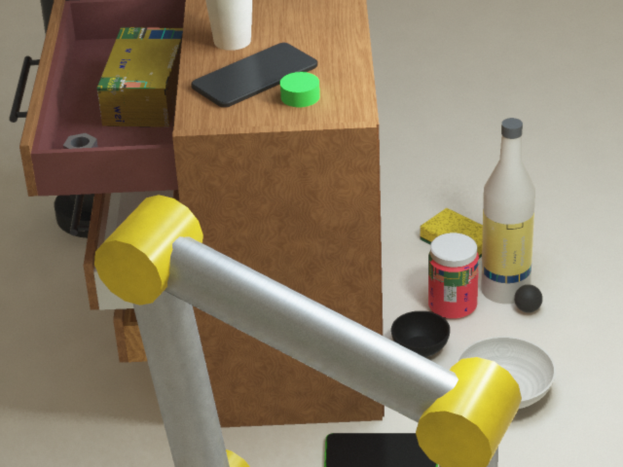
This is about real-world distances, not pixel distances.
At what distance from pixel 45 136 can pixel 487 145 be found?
984 mm

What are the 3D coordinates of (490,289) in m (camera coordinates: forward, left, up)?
(2.402, -0.272, -0.085)

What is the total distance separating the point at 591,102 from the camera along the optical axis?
286.4cm

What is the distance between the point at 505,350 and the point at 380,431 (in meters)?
0.23

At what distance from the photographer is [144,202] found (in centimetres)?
173.4

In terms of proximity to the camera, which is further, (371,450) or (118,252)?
(371,450)

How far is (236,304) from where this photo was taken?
167.3 cm

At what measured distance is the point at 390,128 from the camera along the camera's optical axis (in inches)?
111.02

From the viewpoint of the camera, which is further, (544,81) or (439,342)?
(544,81)

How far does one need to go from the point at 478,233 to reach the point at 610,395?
1.285 feet

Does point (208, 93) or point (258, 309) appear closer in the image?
point (258, 309)

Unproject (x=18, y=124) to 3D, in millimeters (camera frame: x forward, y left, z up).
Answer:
(2886, 535, 200)

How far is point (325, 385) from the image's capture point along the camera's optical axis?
85.32 inches

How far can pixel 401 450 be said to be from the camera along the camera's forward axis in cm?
214.5

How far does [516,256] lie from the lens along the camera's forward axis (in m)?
2.35

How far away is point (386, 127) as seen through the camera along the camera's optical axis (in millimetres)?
2823

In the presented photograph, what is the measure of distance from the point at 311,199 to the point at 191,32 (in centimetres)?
32.0

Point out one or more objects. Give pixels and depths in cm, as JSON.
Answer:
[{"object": "box", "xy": [141, 78], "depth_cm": 210.1}, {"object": "phone", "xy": [252, 74], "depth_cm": 202.2}]
